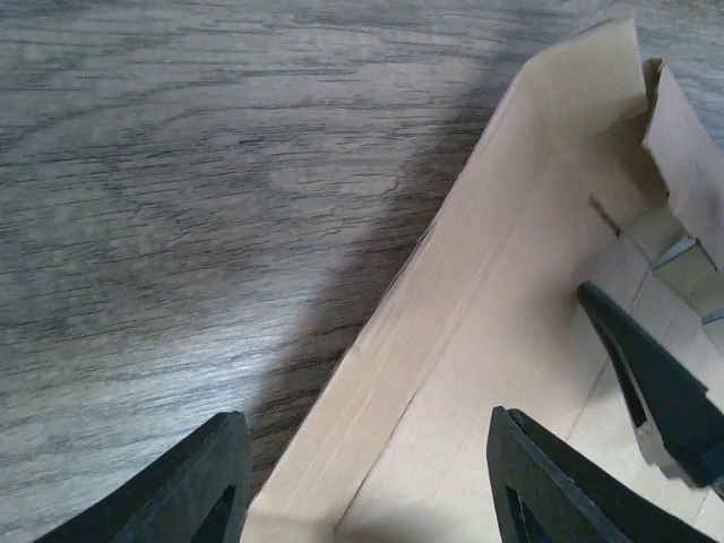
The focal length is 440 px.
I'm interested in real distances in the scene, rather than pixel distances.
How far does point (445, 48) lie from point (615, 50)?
0.06 metres

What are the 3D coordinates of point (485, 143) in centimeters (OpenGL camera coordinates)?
(4.2, 4.7, -15.7)

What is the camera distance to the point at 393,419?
155mm

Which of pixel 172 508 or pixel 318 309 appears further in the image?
pixel 318 309

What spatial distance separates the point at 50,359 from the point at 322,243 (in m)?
0.09

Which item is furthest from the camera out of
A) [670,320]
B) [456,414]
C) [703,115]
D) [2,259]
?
[703,115]

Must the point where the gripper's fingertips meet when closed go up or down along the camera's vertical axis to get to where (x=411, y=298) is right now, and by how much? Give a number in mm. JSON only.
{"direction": "up", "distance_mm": 27}

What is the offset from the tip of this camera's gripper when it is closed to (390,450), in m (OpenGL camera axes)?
(0.008, -0.027, -0.060)

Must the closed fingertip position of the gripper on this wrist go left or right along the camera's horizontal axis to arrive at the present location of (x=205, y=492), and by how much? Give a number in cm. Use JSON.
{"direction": "left", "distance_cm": 2.7}

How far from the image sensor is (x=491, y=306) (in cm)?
17.4

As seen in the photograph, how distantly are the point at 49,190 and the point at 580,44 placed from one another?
0.17 metres

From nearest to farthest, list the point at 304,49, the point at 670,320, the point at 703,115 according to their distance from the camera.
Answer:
the point at 304,49 < the point at 670,320 < the point at 703,115

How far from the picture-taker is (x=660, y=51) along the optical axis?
8.74 inches

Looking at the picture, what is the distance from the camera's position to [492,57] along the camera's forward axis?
17.6cm

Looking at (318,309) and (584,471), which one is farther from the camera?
(318,309)

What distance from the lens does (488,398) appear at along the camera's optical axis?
0.576 feet

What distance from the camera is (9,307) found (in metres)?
0.11

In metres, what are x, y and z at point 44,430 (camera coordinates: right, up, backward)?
(-0.088, -0.042, -0.120)

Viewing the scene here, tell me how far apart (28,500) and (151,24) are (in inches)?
5.35

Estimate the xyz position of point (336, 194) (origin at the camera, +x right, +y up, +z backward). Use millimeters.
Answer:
(-10, 28, -152)

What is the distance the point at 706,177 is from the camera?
196mm

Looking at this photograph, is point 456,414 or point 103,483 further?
point 456,414

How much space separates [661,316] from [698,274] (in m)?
0.03

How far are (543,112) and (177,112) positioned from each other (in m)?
0.13

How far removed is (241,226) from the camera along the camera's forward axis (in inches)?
5.47

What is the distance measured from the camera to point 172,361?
13.3 cm

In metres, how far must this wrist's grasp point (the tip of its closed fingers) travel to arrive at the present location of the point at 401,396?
0.06
